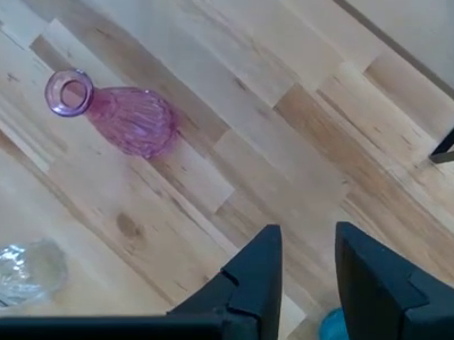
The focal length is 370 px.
- If the image were mistakenly rotated a full 360 degrees, which side of centre would the ribbed pink vase land on, right or left?
= left
- The ribbed pink vase sits toward which compass direction, east or west, if this photo was taken with the camera level and looking south?
= east
